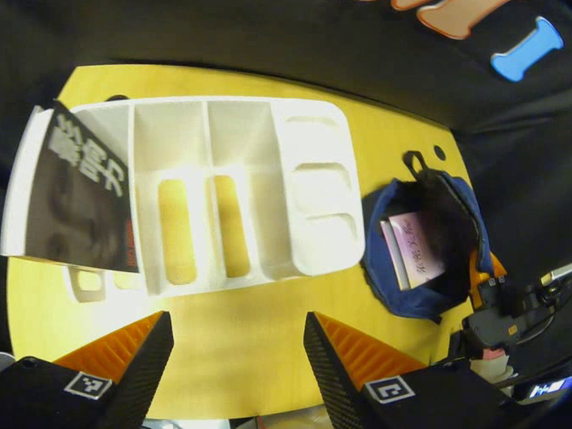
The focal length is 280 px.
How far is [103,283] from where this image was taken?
12.43 inches

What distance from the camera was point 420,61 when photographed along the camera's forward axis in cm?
41.7

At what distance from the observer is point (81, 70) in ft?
1.273

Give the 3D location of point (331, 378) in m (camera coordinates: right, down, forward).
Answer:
(0.022, 0.076, 0.094)

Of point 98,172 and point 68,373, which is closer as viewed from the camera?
point 68,373

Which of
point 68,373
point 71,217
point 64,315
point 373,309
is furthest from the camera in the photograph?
point 373,309

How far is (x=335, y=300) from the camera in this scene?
0.461m

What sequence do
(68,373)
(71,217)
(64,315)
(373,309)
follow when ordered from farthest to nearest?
(373,309) → (64,315) → (71,217) → (68,373)

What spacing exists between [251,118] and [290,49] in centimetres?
22.6

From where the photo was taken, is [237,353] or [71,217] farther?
[237,353]

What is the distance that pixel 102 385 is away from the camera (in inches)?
2.24

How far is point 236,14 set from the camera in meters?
0.309

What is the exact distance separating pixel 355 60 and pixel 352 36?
0.073 metres

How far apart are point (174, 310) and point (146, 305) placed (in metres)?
0.044

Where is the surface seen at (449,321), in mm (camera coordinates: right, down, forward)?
(432, 305, 562)

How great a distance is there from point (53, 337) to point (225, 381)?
0.954 ft

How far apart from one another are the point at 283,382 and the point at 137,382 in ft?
1.320

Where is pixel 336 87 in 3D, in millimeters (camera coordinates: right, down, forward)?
(127, -331, 567)

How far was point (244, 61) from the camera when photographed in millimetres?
452

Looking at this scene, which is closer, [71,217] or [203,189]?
[71,217]

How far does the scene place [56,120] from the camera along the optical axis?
0.163m

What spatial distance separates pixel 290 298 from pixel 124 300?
265 mm

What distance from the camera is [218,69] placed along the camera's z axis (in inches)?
19.92
